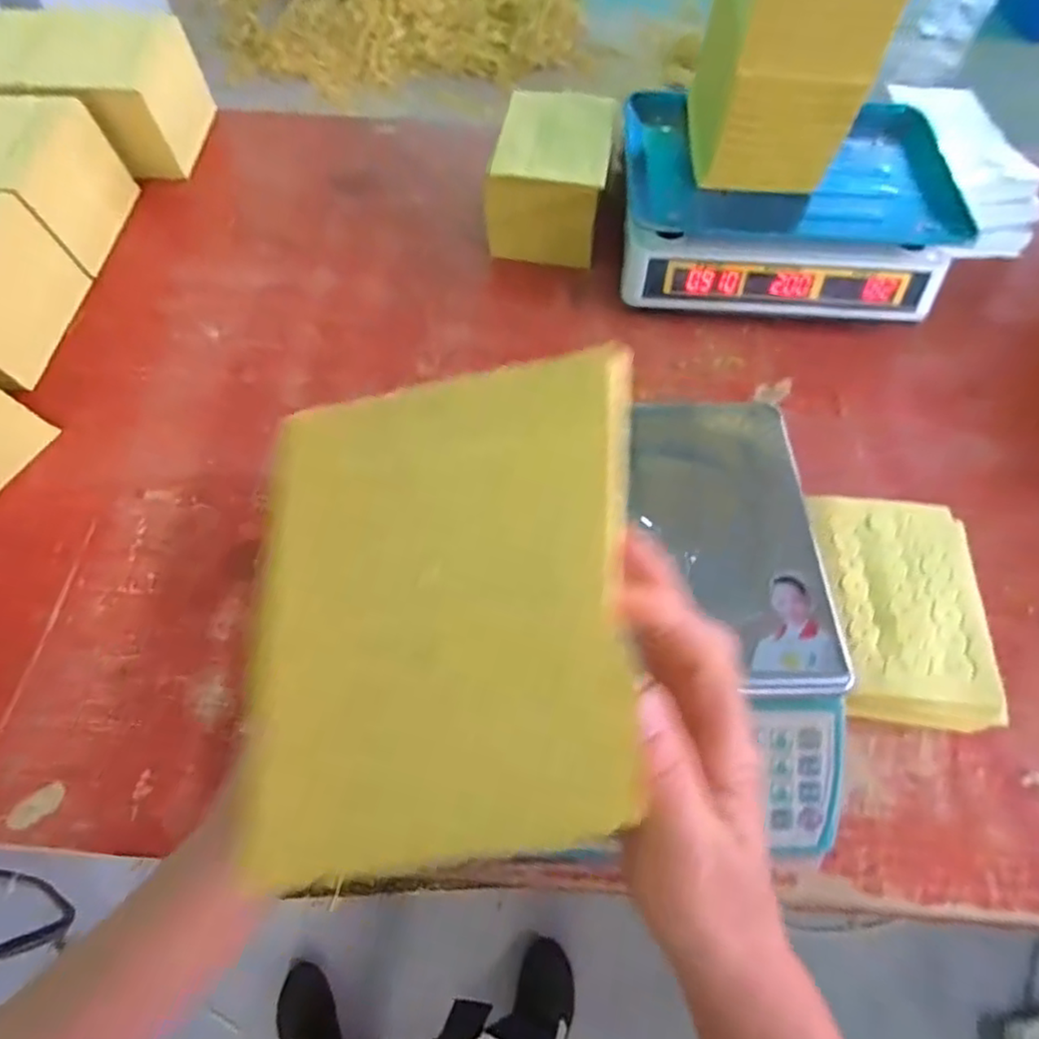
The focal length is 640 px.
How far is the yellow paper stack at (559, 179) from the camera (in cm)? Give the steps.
Endpoints: (566, 91), (531, 263)
Physical size ≈ 19.9 cm
Size in the image = √((566 − 531)² + (263 − 91)²) = 176 px
Depth = focal length × physical size ÷ size in the image = 640 × 19.9 ÷ 176 = 72.4 cm
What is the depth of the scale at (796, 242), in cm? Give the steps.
Endpoints: (624, 209), (974, 229)
Physical size ≈ 38.2 cm
Size in the image = √((974 − 624)² + (229 − 209)²) = 351 px
Depth = focal length × physical size ÷ size in the image = 640 × 38.2 ÷ 351 = 69.7 cm
